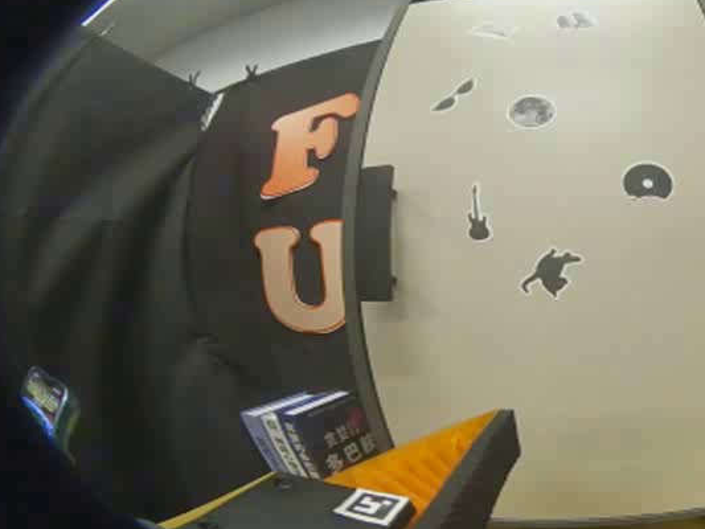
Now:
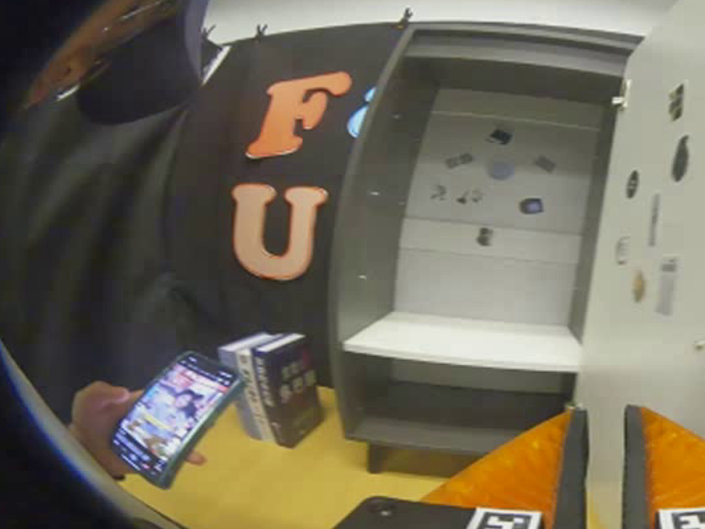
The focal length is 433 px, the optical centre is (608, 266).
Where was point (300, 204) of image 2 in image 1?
[328, 241]
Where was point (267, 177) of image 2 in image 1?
[288, 218]
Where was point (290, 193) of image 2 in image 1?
[315, 231]
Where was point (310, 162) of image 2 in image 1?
[320, 202]
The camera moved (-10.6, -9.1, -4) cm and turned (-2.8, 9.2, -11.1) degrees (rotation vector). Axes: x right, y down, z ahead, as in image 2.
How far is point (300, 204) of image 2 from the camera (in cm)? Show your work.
Match in image 1: (328, 241)
Lens distortion: too large to triangulate
Depth: about 80.2 cm
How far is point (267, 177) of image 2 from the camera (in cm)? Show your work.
Match in image 1: (288, 218)
Lens distortion: too large to triangulate
Depth: about 77.4 cm
